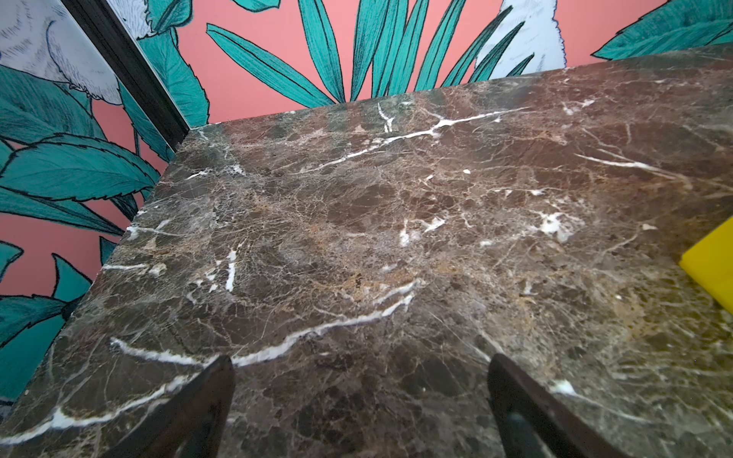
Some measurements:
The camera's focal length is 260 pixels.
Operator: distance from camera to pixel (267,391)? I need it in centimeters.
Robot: 15.5cm
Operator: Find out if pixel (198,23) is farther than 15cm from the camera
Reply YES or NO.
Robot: YES
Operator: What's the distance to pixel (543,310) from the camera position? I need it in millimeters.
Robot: 163mm
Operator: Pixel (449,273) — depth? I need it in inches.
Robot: 7.4in
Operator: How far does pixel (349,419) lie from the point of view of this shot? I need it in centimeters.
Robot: 14.2cm
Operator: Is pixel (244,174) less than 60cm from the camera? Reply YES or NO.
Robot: YES
